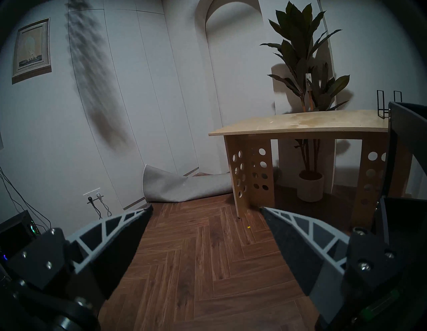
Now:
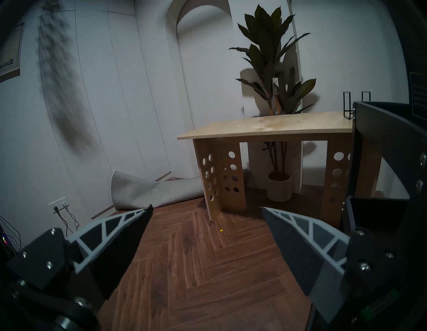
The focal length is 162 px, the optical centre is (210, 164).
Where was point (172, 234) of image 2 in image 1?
[199, 227]
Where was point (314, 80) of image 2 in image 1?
[348, 77]
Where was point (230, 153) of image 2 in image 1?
[260, 150]
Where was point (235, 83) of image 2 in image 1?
[266, 78]
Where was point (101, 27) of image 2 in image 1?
[131, 26]
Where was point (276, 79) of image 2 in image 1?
[309, 74]
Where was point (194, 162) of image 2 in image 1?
[223, 159]
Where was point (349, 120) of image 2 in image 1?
[383, 119]
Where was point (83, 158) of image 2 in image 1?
[118, 152]
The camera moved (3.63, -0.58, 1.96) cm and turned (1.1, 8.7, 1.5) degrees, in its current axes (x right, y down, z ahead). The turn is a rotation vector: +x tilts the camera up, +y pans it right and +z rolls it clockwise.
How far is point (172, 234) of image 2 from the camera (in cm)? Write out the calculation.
Match in image 1: (199, 227)
Lens distortion: small
Without the rotation = (199, 227) rotated by (-1.1, -8.7, -1.5) degrees = (175, 233)
Shift in x = 175 - 172 = 3 px, too small to triangulate
Estimated depth ~ 126.7 cm
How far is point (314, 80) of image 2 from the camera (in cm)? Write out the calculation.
Match in image 1: (348, 77)
Lens distortion: too large to triangulate
Estimated depth ~ 103.9 cm
